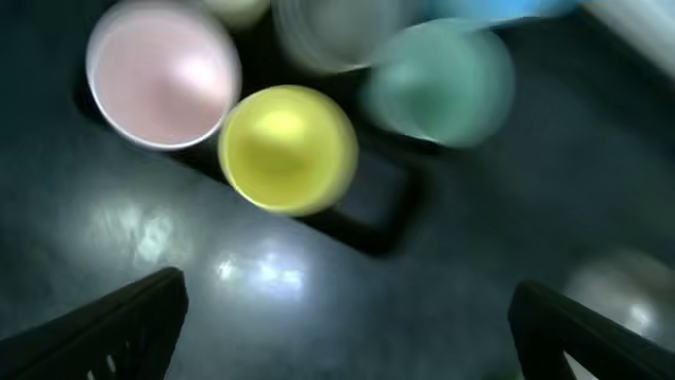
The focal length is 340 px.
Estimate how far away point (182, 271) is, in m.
0.277
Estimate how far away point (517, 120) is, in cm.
31.4
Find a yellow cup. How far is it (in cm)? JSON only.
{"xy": [287, 144], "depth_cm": 20.3}
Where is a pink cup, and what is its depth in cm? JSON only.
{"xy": [162, 59], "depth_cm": 18.7}
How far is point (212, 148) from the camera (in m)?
0.267
